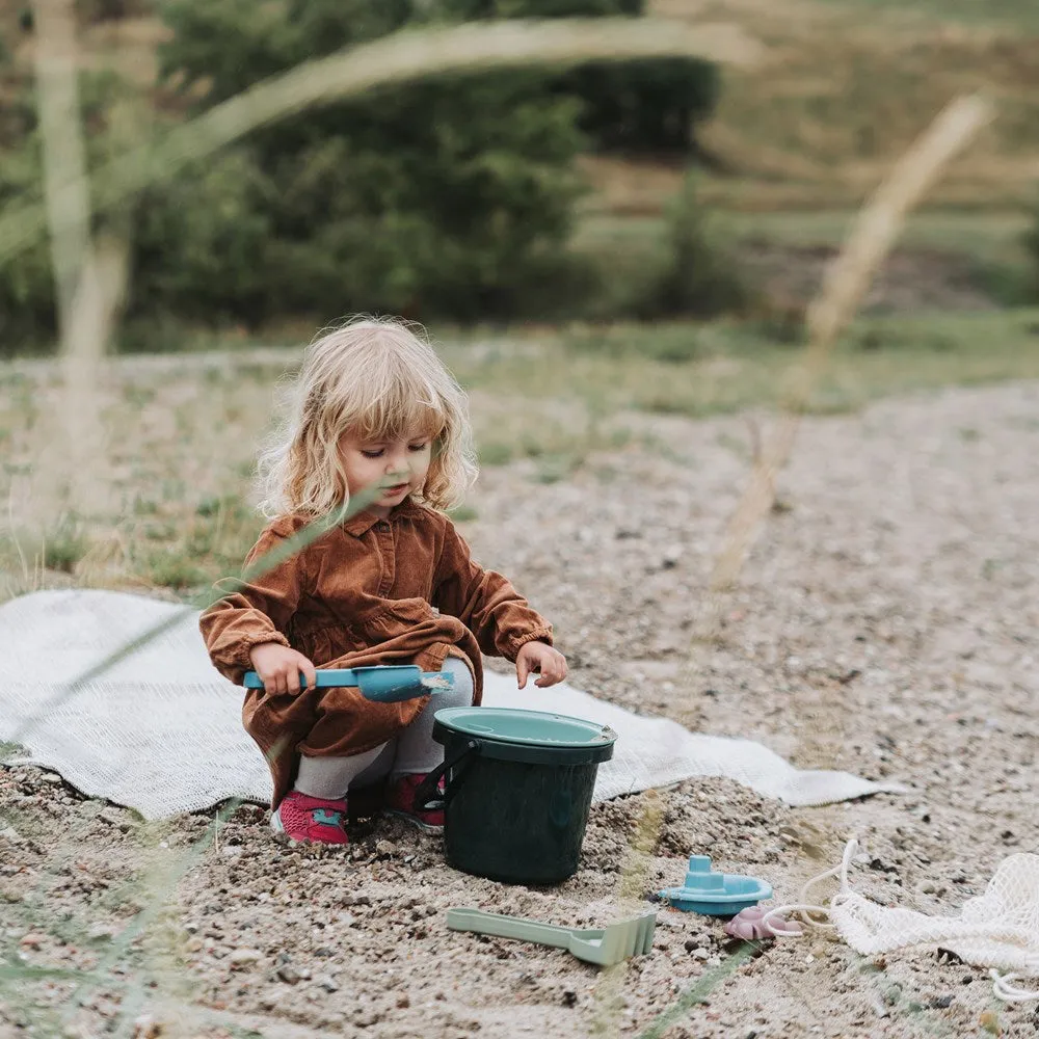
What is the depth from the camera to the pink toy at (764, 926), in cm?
228.9
